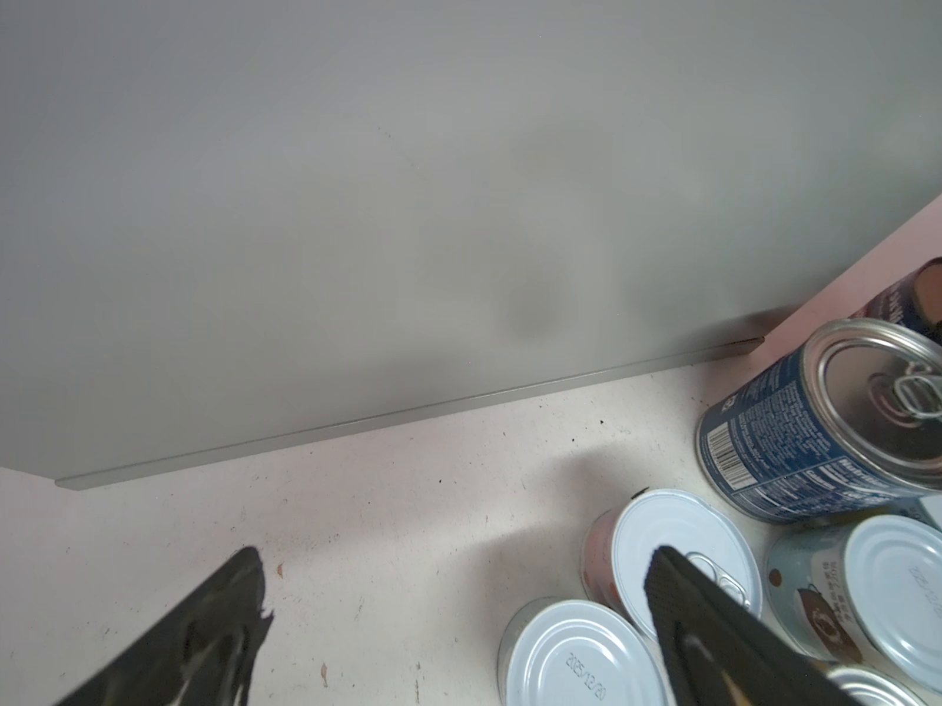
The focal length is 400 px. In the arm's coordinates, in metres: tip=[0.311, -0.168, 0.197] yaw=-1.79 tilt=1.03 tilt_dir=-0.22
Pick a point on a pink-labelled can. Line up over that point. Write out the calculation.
Pink-labelled can: pixel (662, 518)
Where the gripper would land: (450, 597)
Gap right in the image ≈ 0.116 m
Gap up in the image ≈ 0.032 m
Image right, in the arm's axes = (cos(yaw), sin(yaw)) = (cos(-1.79), sin(-1.79)) = (-0.217, -0.976)
Image up, in the arm's axes = (-sin(yaw), cos(yaw)) = (0.976, -0.217)
Move = gap right × image right + gap up × image up = 0.116 × (-0.217, -0.976) + 0.032 × (0.976, -0.217) = (0.006, -0.120) m
Goal = tip + move = (0.311, -0.168) + (0.006, -0.120) = (0.317, -0.288) m
Length of the move = √(0.006² + (-0.120)²) = 0.120 m
Lined up to begin with (within 0.02 m)? 0.120 ≥ 0.02, so no
